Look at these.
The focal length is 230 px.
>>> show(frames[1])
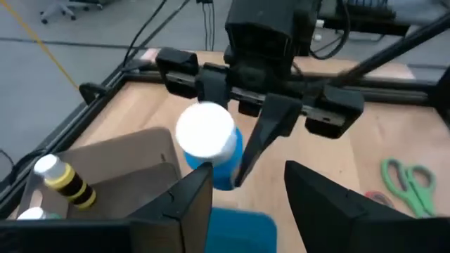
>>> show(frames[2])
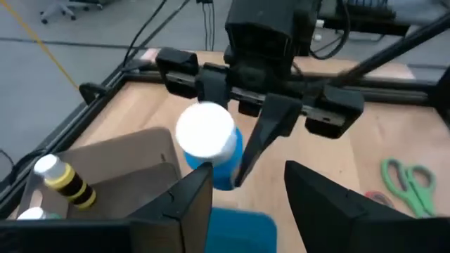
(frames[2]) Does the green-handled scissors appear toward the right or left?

right

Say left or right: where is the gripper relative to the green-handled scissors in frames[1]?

left

